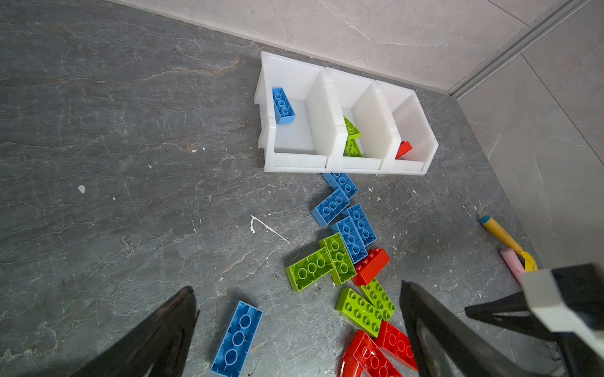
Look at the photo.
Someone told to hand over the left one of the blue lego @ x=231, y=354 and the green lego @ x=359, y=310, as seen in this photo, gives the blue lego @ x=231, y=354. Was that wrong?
No

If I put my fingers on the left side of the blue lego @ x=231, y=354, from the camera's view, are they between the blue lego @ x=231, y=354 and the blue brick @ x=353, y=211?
No

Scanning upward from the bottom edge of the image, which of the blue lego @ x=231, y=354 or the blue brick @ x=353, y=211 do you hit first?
The blue lego

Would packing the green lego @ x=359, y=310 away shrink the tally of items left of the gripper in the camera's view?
No

